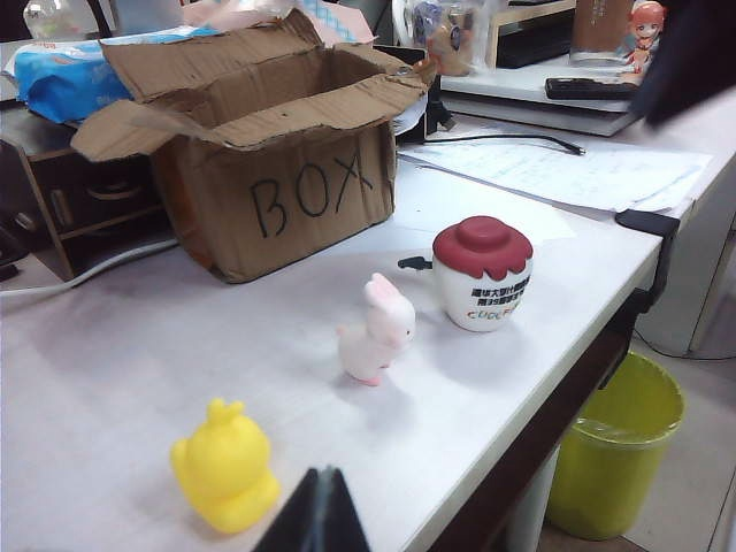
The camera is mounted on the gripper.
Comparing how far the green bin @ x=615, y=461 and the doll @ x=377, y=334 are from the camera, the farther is the green bin.
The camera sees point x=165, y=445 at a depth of 29 cm.
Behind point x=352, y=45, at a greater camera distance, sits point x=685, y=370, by 92 cm.
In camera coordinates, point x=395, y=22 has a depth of 82 cm.
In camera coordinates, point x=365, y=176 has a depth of 48 cm.
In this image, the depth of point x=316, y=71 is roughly 51 cm.
